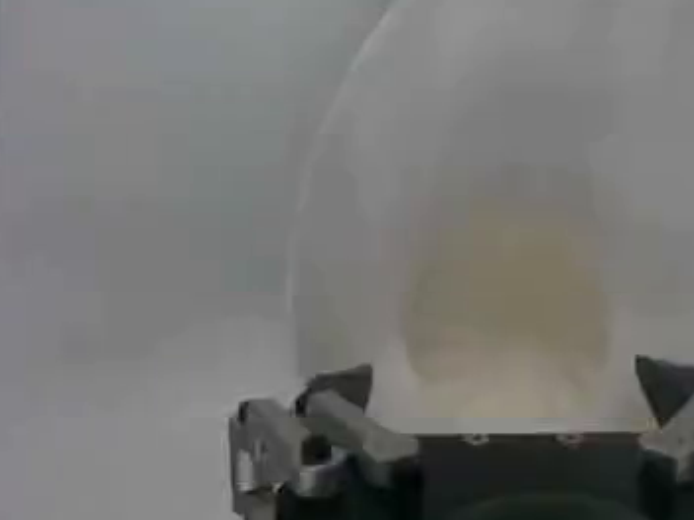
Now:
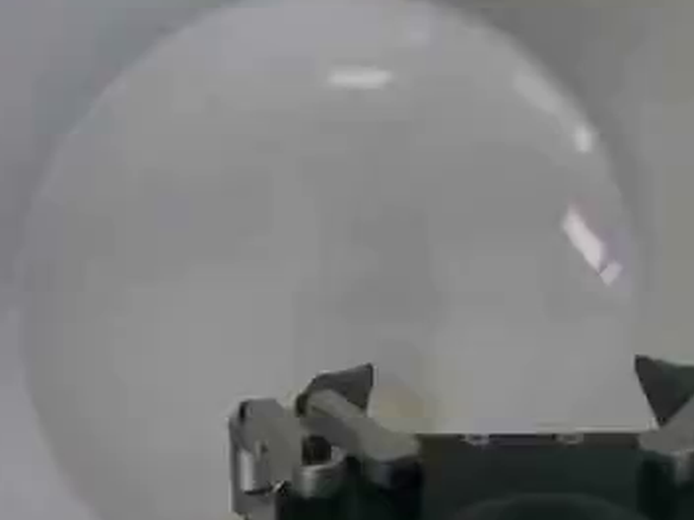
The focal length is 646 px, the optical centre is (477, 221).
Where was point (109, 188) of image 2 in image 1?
[388, 146]
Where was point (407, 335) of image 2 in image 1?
out of view
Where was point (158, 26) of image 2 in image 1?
out of view
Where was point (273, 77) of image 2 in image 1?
out of view
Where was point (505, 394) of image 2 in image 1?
out of view
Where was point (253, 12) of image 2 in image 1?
out of view
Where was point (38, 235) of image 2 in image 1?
[309, 209]
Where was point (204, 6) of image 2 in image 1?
out of view
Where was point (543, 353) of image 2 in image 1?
out of view
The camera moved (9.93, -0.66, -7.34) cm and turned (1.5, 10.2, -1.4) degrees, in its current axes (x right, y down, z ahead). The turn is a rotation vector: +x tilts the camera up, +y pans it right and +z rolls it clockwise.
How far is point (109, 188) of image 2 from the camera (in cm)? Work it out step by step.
Same point in image 1: (388, 146)
Lens distortion: small
Without the rotation = (388, 146) rotated by (-1.5, -10.2, 1.4) degrees = (269, 157)
Parallax in x = 269 − 109 = 160 px
Pixels from centre = 269 − 477 = -208 px
Depth = (focal length × move right − pixels from centre × move ahead) ÷ parallax = (646 × 9.93 − (-208) × (-7.34)) ÷ 160 = (6414.78 − 1526.72) ÷ 160 = 4888.06 ÷ 160 = 30.6 cm
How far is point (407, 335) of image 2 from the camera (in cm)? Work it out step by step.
Same point in image 1: out of view, so can't triangulate
Estimated depth ≈ 35.3 cm
